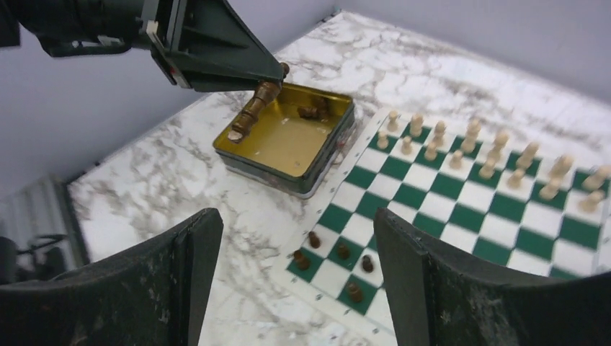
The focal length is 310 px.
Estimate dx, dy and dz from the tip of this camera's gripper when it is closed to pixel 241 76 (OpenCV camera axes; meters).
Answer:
(-0.046, -0.096, 0.094)

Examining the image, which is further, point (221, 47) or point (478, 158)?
point (478, 158)

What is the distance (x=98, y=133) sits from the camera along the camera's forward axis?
2.029 ft

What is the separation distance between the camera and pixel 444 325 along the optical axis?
0.07 m

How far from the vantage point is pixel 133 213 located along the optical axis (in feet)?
1.67

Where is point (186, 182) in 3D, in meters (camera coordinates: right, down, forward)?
(-0.203, 0.012, 0.525)

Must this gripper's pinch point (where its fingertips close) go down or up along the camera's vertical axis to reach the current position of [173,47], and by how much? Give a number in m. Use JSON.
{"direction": "up", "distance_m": 0.110}

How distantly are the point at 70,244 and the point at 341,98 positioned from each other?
491 millimetres

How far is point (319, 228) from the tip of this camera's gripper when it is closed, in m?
0.28

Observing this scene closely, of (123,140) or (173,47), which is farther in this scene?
(123,140)

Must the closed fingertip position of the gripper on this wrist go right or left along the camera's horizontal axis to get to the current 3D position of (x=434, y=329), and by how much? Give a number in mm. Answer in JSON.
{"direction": "right", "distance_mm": 38}

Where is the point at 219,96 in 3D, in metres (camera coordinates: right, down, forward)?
(-0.182, -0.162, 0.648)

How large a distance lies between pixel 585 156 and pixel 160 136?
0.69 meters

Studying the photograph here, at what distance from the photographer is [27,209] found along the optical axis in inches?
22.16

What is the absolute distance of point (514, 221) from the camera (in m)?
0.37

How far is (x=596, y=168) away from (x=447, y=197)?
19.0 cm

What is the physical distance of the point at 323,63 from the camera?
64.3 cm

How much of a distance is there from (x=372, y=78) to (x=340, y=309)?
41.2 cm

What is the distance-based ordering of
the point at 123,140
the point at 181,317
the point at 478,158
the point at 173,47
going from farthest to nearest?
the point at 123,140, the point at 478,158, the point at 173,47, the point at 181,317

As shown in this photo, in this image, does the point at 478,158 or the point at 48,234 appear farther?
the point at 48,234

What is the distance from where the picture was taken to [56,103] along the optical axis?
546 mm

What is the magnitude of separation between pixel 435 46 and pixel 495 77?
0.14 meters

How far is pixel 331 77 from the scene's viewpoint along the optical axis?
24.02 inches

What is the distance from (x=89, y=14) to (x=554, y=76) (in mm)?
609

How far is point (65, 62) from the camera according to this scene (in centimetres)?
52.2

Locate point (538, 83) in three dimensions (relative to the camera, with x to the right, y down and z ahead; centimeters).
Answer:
(37.2, -14.7, 49.7)

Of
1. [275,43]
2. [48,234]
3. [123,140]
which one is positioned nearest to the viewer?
[48,234]
